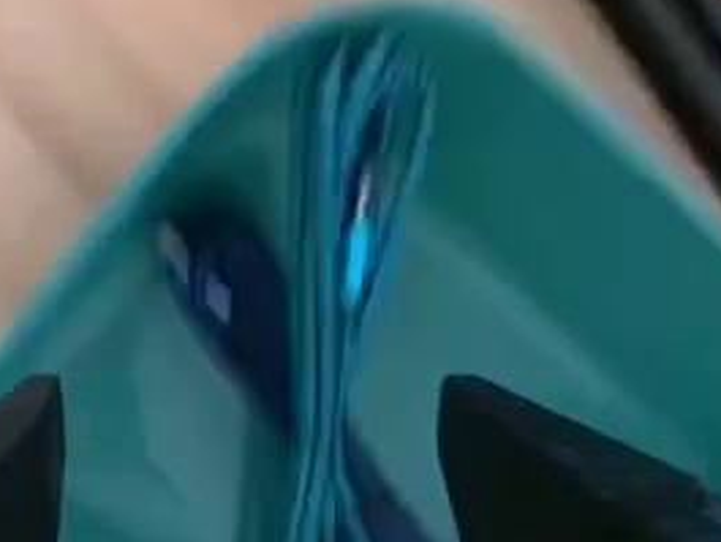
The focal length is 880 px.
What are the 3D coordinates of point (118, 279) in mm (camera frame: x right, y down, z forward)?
(-61, 2, 217)

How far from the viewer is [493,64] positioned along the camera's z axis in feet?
0.558

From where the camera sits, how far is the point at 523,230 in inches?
8.78

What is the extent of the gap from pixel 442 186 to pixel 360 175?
0.050m

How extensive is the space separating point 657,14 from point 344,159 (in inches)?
4.49

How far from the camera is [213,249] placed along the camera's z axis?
0.216 meters

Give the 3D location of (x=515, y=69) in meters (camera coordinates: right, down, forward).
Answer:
(0.027, -0.036, 0.168)

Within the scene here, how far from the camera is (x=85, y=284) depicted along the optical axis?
202 millimetres

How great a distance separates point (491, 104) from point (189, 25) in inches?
3.22

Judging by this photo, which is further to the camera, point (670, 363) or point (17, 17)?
point (670, 363)

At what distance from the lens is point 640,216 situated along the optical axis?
7.60 inches

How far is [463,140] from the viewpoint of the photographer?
20.1 cm

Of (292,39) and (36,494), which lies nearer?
(36,494)

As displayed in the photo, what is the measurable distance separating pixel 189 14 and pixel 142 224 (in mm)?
55

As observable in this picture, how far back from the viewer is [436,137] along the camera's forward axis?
205mm

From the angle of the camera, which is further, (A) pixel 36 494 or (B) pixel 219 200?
(B) pixel 219 200

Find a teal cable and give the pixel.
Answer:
(338,306)

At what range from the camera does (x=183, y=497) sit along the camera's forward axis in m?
0.231
